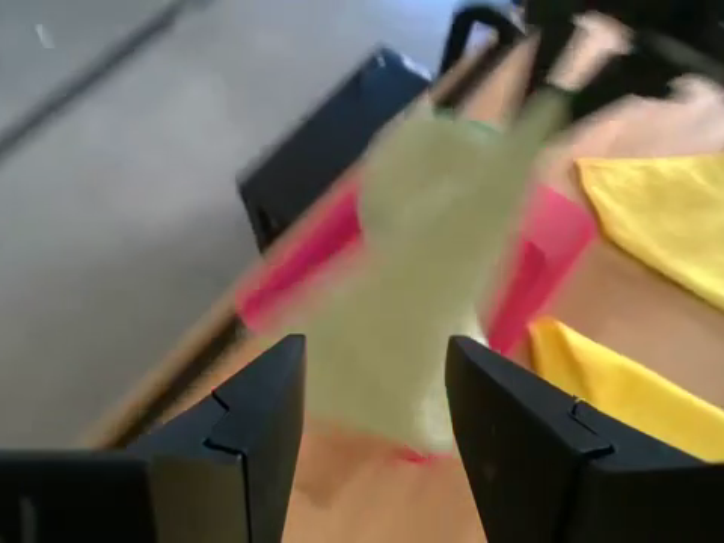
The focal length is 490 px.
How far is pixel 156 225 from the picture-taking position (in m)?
1.39

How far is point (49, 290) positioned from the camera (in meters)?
1.29

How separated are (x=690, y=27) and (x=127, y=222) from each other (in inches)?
56.95

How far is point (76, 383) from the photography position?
119.3 centimetres

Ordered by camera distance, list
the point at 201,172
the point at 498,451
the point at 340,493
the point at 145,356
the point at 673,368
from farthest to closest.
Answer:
1. the point at 201,172
2. the point at 145,356
3. the point at 673,368
4. the point at 340,493
5. the point at 498,451

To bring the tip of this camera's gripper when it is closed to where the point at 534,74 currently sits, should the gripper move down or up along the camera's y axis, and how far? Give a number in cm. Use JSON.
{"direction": "up", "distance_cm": 10.5}

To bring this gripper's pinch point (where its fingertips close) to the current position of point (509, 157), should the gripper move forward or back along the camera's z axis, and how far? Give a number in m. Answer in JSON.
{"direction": "forward", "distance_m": 0.105}

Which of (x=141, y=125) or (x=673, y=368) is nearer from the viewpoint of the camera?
(x=673, y=368)

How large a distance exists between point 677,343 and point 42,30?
215.2cm

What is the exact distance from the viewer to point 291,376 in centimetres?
8.2

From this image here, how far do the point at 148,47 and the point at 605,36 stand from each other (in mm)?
1615

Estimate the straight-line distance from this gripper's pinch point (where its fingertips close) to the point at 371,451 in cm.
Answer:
31.5

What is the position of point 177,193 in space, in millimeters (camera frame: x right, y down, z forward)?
(-554, -233, 1436)

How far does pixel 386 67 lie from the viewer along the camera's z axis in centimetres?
100.9

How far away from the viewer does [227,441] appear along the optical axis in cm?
6.0

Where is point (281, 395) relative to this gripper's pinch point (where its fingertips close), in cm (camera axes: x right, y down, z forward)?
(-1.7, -0.1, -3.6)

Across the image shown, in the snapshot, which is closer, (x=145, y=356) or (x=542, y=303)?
(x=542, y=303)

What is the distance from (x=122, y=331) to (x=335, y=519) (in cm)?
106.9

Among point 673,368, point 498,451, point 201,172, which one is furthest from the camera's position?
point 201,172

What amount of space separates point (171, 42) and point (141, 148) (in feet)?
1.55

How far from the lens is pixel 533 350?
438 millimetres

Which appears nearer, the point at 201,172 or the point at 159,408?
the point at 159,408

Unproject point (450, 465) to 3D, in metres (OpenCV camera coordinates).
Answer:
(0.071, 0.157, 0.398)

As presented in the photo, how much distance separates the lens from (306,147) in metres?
0.93

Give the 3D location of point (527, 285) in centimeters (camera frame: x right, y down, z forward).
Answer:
(14.9, 1.3, 44.9)

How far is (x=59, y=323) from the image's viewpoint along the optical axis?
4.118 ft

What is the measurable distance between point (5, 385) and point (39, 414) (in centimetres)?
12.9
